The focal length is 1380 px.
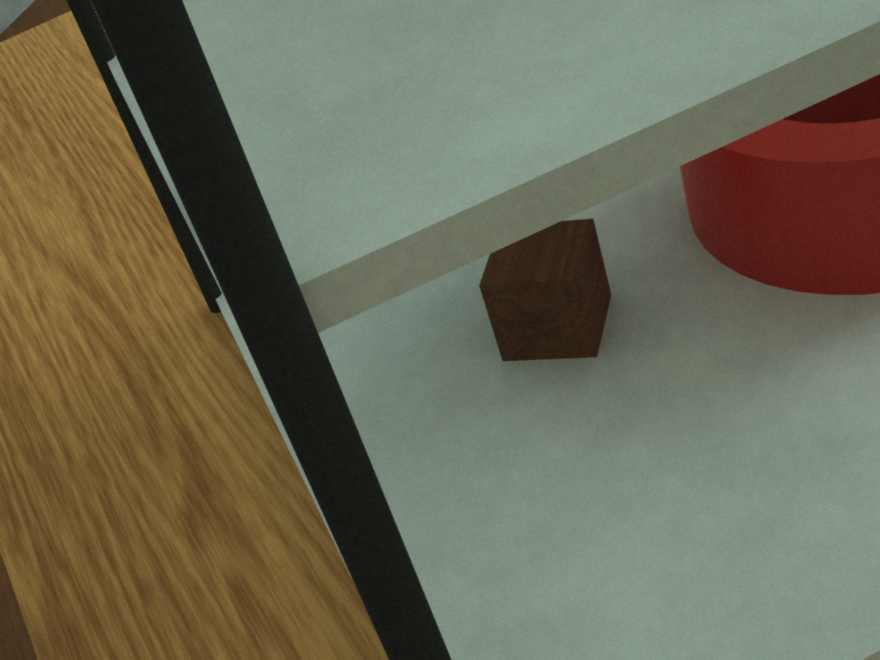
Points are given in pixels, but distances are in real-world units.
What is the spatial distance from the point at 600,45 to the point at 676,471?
16.4cm

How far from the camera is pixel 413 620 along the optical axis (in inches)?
9.77

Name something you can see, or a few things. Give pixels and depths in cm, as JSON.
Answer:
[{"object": "cube", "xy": [548, 293], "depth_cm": 41.1}]

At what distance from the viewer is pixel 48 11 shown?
348.4 centimetres

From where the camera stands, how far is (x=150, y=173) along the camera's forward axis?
744mm

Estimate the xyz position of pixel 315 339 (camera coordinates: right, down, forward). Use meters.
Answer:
(-0.019, 0.002, 0.213)

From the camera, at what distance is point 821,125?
402 millimetres

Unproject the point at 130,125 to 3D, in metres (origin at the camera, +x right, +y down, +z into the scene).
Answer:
(-0.163, -0.108, 0.726)

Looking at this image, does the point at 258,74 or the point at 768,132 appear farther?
the point at 768,132

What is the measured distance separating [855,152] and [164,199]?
45.5 centimetres

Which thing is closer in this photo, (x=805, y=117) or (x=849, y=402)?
(x=849, y=402)

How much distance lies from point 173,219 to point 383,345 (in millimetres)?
338

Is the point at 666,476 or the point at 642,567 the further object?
the point at 666,476

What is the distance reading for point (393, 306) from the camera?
0.47 m

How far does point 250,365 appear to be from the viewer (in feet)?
2.42

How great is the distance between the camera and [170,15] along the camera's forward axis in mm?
177

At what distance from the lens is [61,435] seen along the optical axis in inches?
29.48

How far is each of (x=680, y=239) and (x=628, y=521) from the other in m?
0.12
